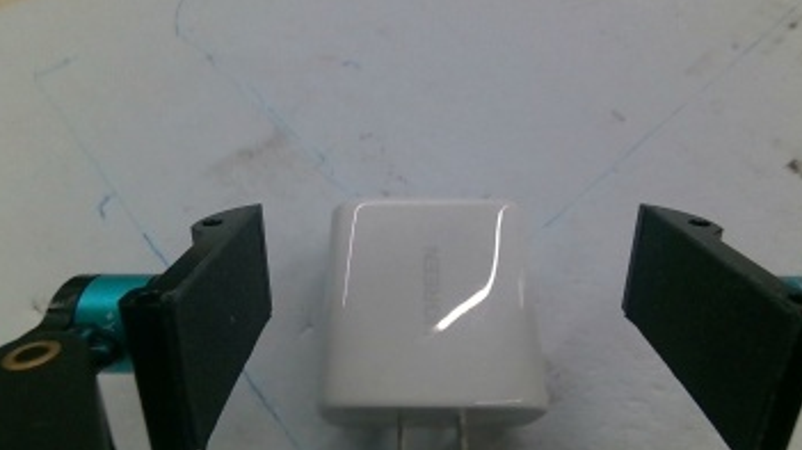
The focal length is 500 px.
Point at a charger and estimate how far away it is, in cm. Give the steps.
Position in the image: (432, 357)
Edges: (325, 348), (538, 348)
Apparent span = 538 - 325 = 213 px
True span: about 4.5 cm
Depth = focal length * true span / apparent span = 500 * 4.5 / 213 = 10.6 cm
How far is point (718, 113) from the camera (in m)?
0.17
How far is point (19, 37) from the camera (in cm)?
18.7
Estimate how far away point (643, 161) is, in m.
0.16
